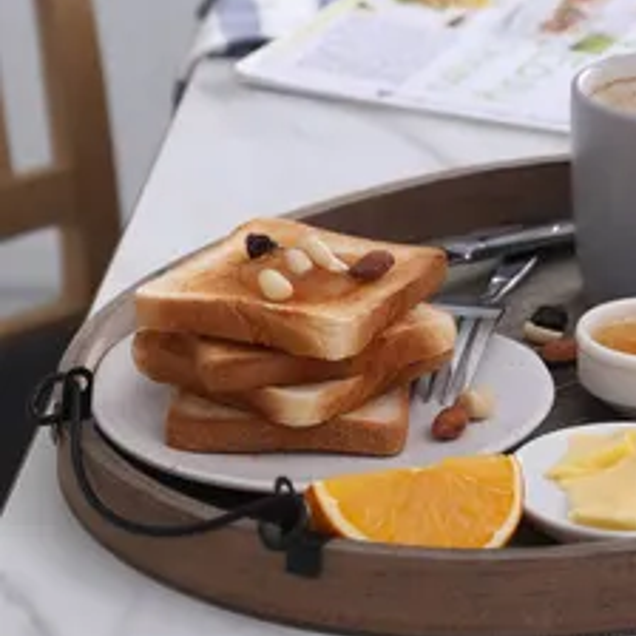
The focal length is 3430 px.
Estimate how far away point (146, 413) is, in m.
1.247
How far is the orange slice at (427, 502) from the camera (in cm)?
117.0
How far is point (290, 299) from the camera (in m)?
1.253
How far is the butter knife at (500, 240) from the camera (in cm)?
145.4
